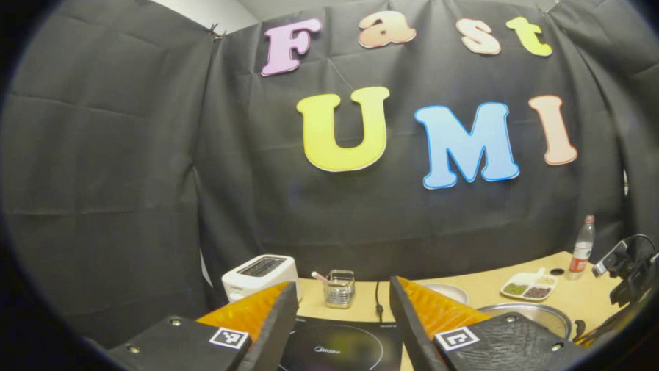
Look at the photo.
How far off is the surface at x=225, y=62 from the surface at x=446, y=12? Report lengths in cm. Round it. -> Roughly 124 centimeters.
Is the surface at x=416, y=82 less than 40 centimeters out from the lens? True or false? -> False.
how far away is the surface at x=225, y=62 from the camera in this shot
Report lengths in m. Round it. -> Roughly 1.06 meters.
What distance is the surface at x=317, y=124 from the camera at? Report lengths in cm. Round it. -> Roughly 87 centimeters.
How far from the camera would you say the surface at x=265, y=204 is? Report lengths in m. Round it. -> Roughly 0.93 meters.
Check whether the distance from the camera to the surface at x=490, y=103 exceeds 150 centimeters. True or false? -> False.
